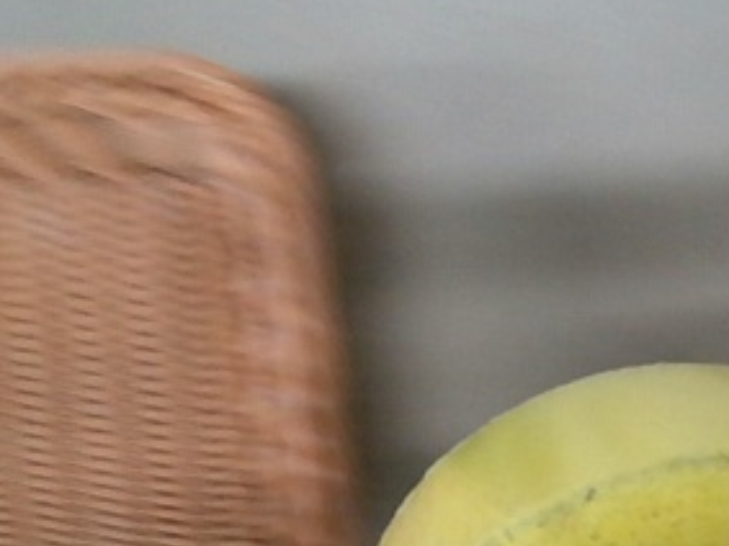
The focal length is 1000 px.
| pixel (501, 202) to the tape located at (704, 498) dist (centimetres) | 21.4 |
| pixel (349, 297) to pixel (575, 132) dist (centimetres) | 8.9 |
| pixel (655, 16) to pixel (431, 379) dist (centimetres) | 13.2 |
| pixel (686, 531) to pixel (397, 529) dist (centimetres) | 5.4 |
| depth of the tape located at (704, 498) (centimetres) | 10.2 |
